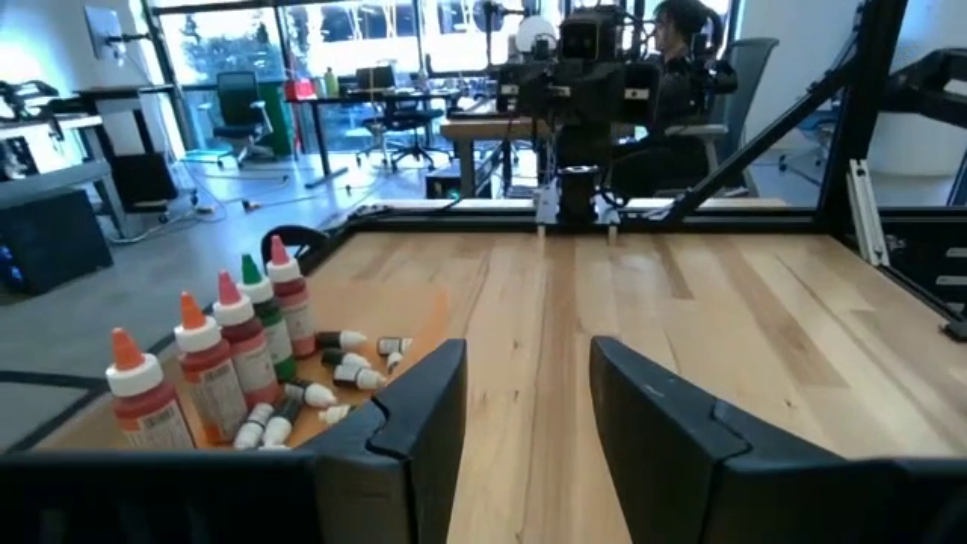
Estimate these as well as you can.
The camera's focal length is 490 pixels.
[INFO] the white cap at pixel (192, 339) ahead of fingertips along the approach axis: 21 cm
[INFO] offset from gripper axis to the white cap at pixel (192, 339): 21 cm left, then 10 cm down
